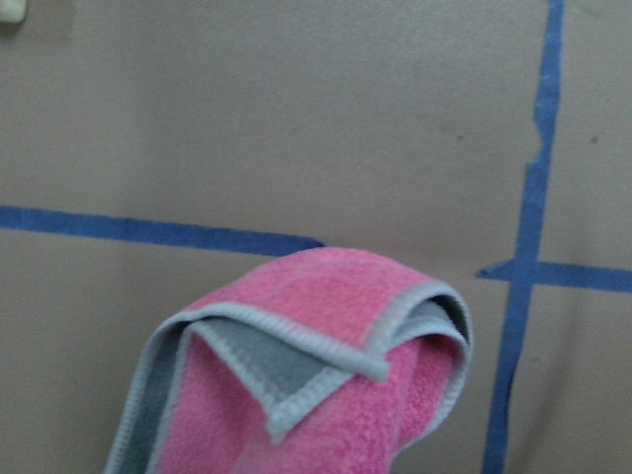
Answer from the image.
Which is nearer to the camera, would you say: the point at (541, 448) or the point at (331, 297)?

point at (331, 297)

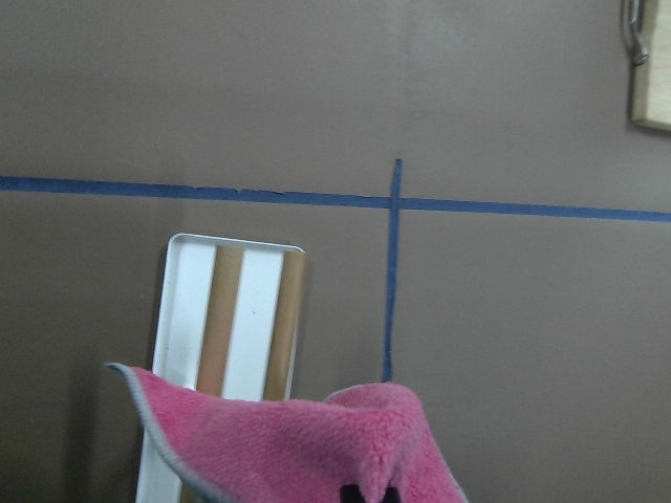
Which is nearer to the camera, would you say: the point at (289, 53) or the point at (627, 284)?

point at (289, 53)

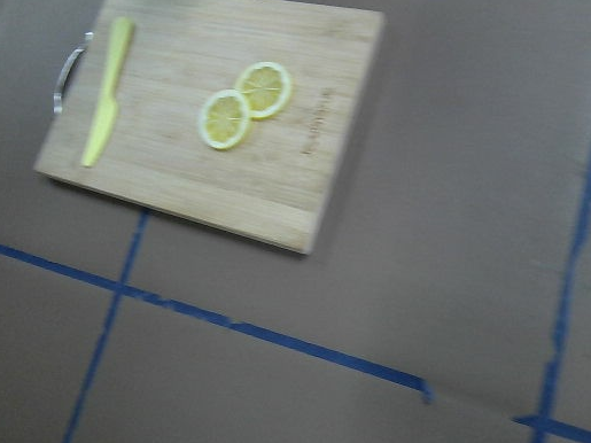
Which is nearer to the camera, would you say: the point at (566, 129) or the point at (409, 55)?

point at (566, 129)

